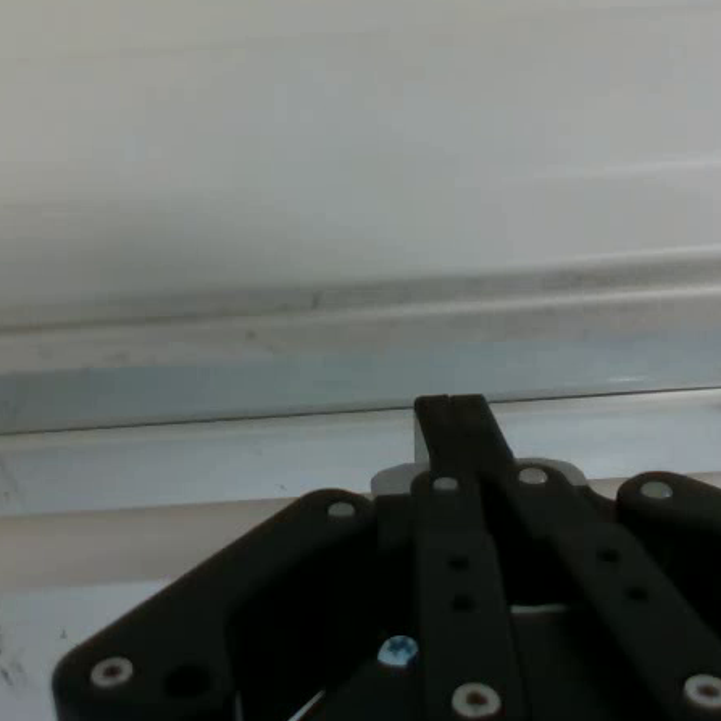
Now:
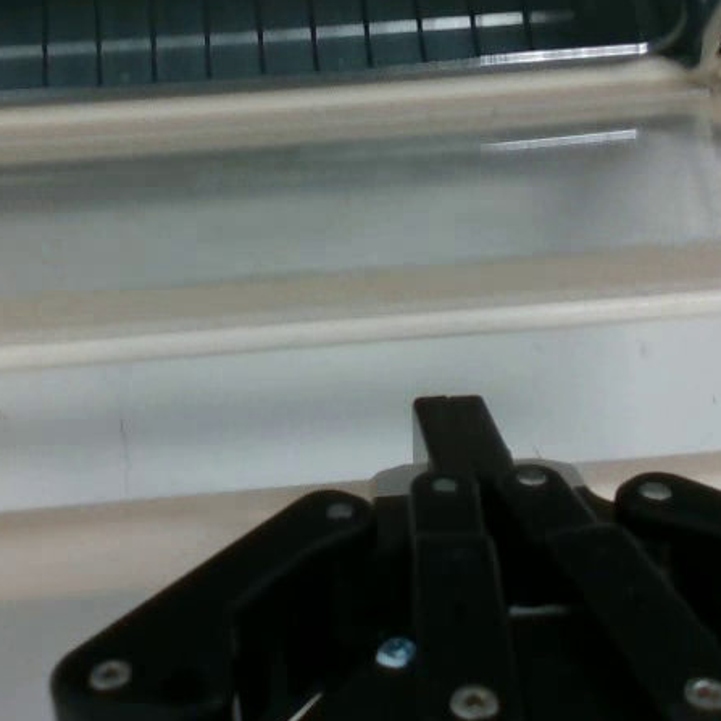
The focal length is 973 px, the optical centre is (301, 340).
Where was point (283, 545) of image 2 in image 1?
on the gripper
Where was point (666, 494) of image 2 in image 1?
on the gripper
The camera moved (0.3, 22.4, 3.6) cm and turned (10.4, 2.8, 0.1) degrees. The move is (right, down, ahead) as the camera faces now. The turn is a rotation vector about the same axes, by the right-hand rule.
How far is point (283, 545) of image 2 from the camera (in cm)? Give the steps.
Same point in image 1: it moves with the camera, so can't triangulate
Estimated depth ≈ 13.0 cm
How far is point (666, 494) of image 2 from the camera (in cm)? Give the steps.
Same point in image 1: it moves with the camera, so can't triangulate
Estimated depth ≈ 14.2 cm
